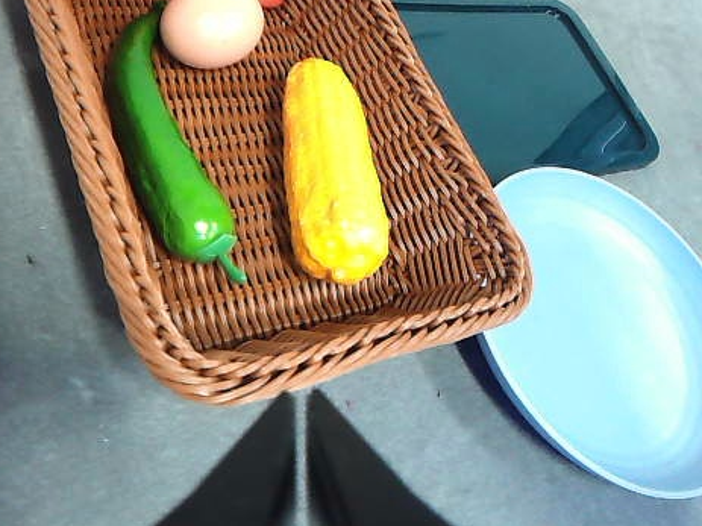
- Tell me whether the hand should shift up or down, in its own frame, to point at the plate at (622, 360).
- Move down.
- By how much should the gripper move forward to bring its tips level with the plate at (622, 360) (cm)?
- The plate at (622, 360) is 26.3 cm ahead.
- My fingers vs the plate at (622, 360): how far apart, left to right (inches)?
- Maybe 7.6 in right.
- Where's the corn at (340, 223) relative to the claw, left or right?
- Right, judging by the image.
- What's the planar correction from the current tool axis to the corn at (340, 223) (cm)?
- Go 1.6 cm right and 2.8 cm down.
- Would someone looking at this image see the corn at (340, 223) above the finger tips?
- Yes.
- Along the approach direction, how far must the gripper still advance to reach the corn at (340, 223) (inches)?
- The corn at (340, 223) is 7.3 in ahead.
